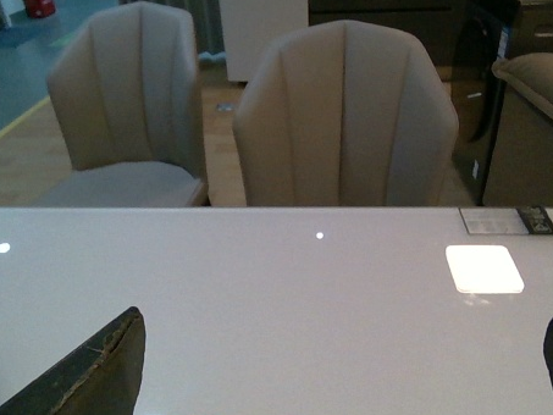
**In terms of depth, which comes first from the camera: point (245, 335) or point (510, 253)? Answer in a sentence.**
Of point (245, 335) and point (510, 253), the one in front from the camera's view is point (245, 335).

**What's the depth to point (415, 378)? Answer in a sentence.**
The camera sees point (415, 378) at a depth of 0.514 m.

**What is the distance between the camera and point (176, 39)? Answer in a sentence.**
From where the picture was taken, point (176, 39) is about 1.219 m away.

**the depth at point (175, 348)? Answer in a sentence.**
Point (175, 348) appears at a camera distance of 0.568 m.

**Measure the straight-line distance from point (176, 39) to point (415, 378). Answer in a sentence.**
A string stretched from point (176, 39) to point (415, 378) would measure 1.006 m.

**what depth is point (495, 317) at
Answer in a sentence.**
Point (495, 317) lies at roughly 0.585 m from the camera.

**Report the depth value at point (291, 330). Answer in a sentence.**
The range from the camera to point (291, 330) is 0.586 m.

